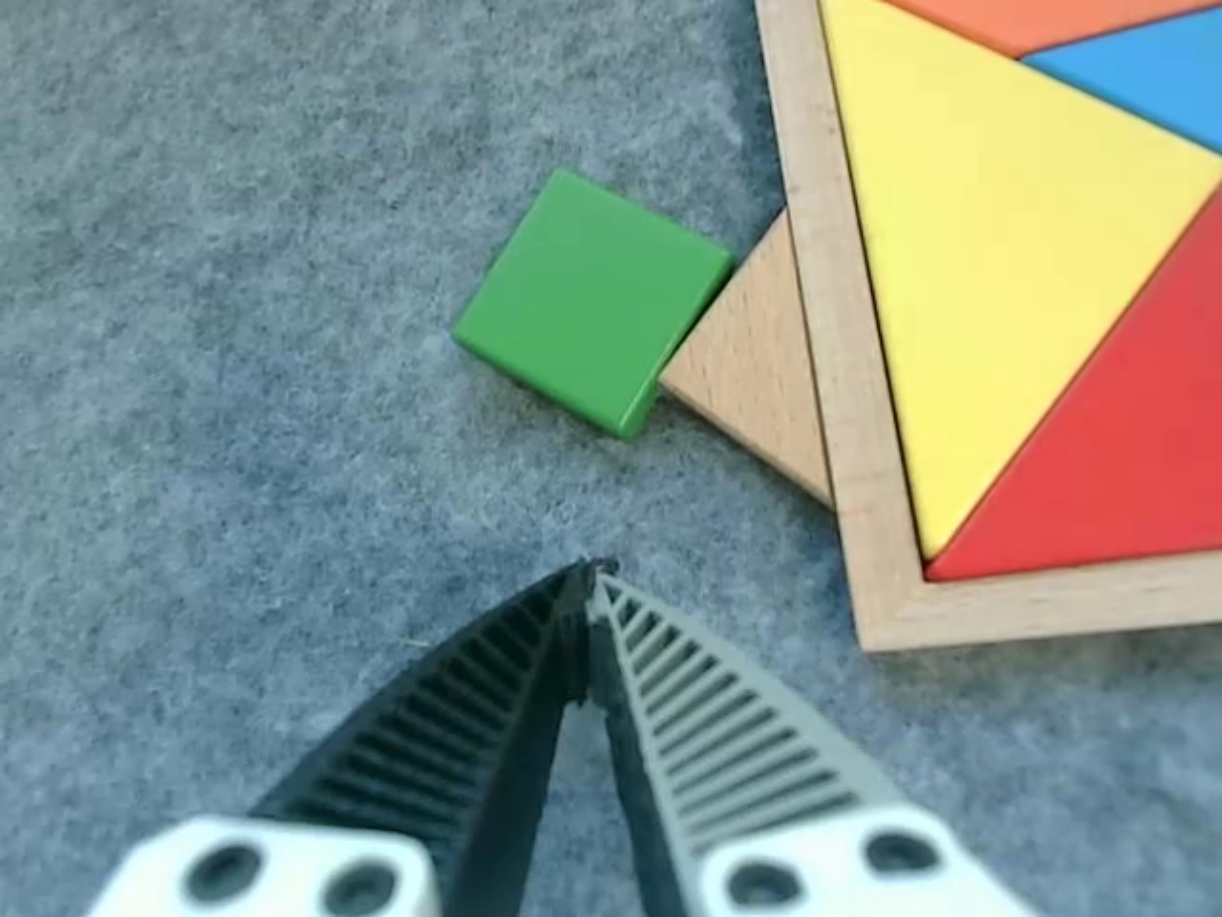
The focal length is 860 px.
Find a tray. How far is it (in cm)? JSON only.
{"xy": [839, 287], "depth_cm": 13.6}
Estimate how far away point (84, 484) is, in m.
0.18
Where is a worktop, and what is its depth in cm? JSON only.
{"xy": [231, 383], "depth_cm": 17.4}
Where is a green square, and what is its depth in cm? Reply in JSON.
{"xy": [594, 295], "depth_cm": 14.5}
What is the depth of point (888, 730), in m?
0.13
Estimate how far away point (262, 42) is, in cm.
18.9
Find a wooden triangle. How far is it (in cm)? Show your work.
Position in the image: (755, 365)
Endpoints: (659, 381), (810, 357)
Span in the image = √((810 - 659)² + (381 - 357)²) = 153 px
Real span ≈ 2.4 cm
Depth = focal length × real span / span in the image = 860 × 2.4 / 153 = 13.5 cm
